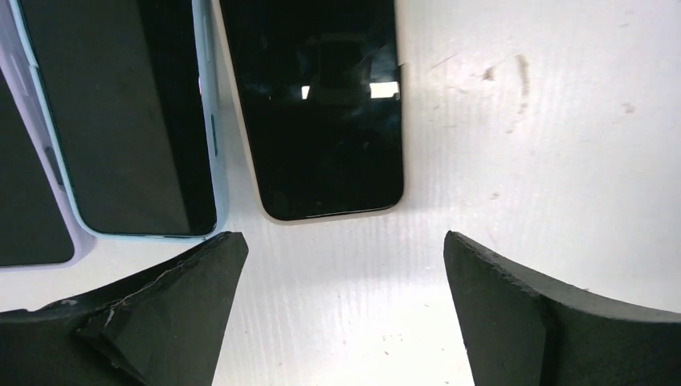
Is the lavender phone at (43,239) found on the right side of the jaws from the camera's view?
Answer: no
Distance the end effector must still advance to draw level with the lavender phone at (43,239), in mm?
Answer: The remaining forward travel before the fingers are even with the lavender phone at (43,239) is 9 millimetres.
